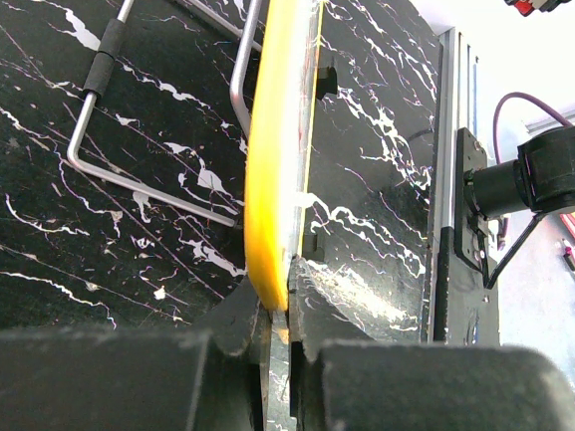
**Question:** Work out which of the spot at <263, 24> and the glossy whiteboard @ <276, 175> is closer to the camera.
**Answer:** The glossy whiteboard @ <276, 175>

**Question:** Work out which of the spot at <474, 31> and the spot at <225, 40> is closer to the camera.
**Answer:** The spot at <225, 40>

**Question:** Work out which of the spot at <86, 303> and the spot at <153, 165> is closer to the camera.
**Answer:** The spot at <86, 303>

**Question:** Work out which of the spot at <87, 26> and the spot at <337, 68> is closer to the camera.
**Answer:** The spot at <87, 26>

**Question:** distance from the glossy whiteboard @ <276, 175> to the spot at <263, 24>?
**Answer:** 28.6 centimeters

